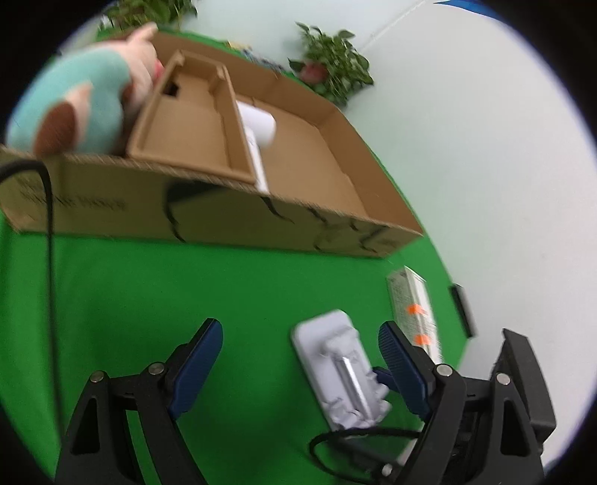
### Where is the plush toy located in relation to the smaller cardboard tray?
The plush toy is immediately to the left of the smaller cardboard tray.

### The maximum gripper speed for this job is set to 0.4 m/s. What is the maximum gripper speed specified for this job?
0.4 m/s

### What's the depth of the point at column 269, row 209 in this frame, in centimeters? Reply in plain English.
Somewhere near 14.1 centimetres.

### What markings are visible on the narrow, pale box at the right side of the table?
The narrow box bears bright orange spots.

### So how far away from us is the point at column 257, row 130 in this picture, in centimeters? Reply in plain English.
I'd say 21.1 centimetres.

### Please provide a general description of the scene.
A large, open cardboard box stands on a green surface and holds a plush toy, a smaller cardboard tray and a white object. Two dark gripper fingers with blue pads extend into the foreground near a white plastic object. Leafy green plants and a pale wall are visible in the background.

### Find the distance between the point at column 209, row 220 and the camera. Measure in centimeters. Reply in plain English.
The depth is 13.3 centimetres.

